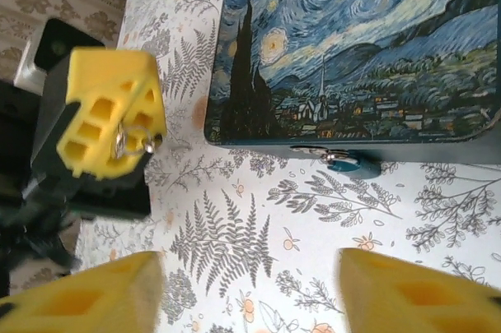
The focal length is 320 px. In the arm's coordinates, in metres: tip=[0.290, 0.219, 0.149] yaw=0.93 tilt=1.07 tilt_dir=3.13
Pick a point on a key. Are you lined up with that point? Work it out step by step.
Key: at (133, 142)
Where the gripper would land if lowered vertically: (425, 258)
Offset right in the image ≈ -0.077 m
Offset up in the image ≈ 0.058 m
Image right, in the arm's axes = (cos(yaw), sin(yaw)) = (cos(0.93), sin(0.93)) = (0.598, 0.802)
Image up, in the arm's axes = (-sin(yaw), cos(yaw)) = (-0.802, 0.598)
Move = offset right * image right + offset up * image up = -0.077 * (0.598, 0.802) + 0.058 * (-0.802, 0.598) = (-0.093, -0.027) m
New position = tip + move = (0.290, 0.219) + (-0.093, -0.027) = (0.197, 0.192) m
Length of the move = sqrt((-0.093)^2 + (-0.027)^2) = 0.097 m
Lined up (within 0.02 m)? 0.097 >= 0.02, so no
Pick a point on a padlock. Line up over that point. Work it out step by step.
Padlock: at (343, 163)
Where the gripper would land if lowered vertically: (425, 258)
Offset right in the image ≈ -0.024 m
Offset up in the image ≈ 0.056 m
Image right, in the arm's axes = (cos(yaw), sin(yaw)) = (cos(0.93), sin(0.93)) = (0.598, 0.802)
Image up, in the arm's axes = (-sin(yaw), cos(yaw)) = (-0.802, 0.598)
Move = offset right * image right + offset up * image up = -0.024 * (0.598, 0.802) + 0.056 * (-0.802, 0.598) = (-0.059, 0.014) m
New position = tip + move = (0.290, 0.219) + (-0.059, 0.014) = (0.231, 0.233) m
Length of the move = sqrt((-0.059)^2 + 0.014^2) = 0.061 m
Lined up before moving (within 0.02 m)? 0.061 >= 0.02, so no
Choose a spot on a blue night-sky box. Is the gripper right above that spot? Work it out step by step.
Blue night-sky box: at (367, 43)
Where the gripper would land if lowered vertically: (425, 258)
Offset right in the image ≈ 0.021 m, after correcting for the viewing angle (in raw pixels, the point is left of the landing spot)
Offset up in the image ≈ 0.093 m
Image right, in the arm's axes = (cos(yaw), sin(yaw)) = (cos(0.93), sin(0.93)) = (0.598, 0.802)
Image up, in the arm's axes = (-sin(yaw), cos(yaw)) = (-0.802, 0.598)
Move = offset right * image right + offset up * image up = 0.021 * (0.598, 0.802) + 0.093 * (-0.802, 0.598) = (-0.062, 0.072) m
New position = tip + move = (0.290, 0.219) + (-0.062, 0.072) = (0.228, 0.291) m
Length of the move = sqrt((-0.062)^2 + 0.072^2) = 0.095 m
Lined up (within 0.02 m)? 0.095 >= 0.02, so no
